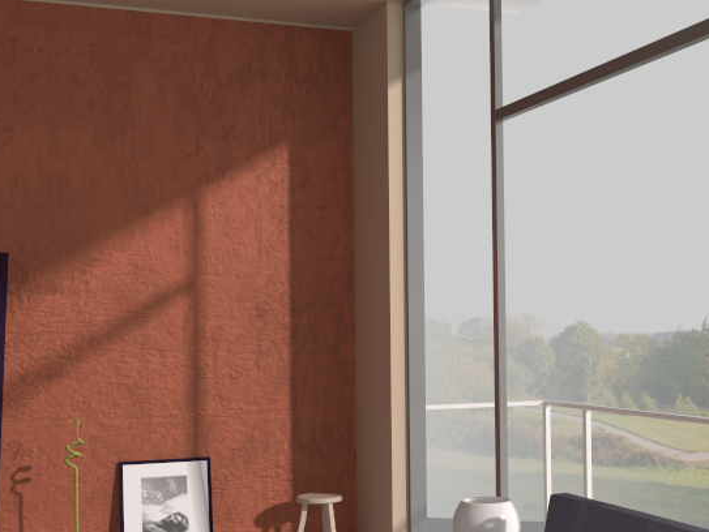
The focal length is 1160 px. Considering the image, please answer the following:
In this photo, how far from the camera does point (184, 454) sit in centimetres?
609

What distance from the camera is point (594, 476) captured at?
2213 centimetres

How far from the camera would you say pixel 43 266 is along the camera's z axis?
234 inches

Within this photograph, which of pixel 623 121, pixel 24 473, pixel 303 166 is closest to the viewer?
pixel 24 473

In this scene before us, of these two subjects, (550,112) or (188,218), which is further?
(550,112)

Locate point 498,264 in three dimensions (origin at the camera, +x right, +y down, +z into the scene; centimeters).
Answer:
(62, -1, 497)

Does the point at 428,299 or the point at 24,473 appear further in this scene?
the point at 428,299

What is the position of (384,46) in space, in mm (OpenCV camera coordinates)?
(158, -1130, 5990)

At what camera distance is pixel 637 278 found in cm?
2202

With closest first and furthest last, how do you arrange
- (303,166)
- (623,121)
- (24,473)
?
(24,473), (303,166), (623,121)

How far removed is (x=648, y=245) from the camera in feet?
72.1

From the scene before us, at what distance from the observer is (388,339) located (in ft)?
19.3

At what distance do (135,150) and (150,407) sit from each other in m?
1.33

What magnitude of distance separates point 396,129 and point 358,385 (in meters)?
1.43

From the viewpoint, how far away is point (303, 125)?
21.0 feet

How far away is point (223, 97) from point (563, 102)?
17.3m

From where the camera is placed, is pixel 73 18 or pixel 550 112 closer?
pixel 73 18

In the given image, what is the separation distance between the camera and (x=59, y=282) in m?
5.96

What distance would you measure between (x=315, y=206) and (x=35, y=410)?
1.78 metres

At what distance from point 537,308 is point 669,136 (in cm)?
422

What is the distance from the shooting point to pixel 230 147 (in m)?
6.26

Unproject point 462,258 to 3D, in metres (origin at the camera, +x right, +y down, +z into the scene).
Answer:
(2.20, -0.15, 23.35)

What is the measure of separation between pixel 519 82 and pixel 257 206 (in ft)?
57.6
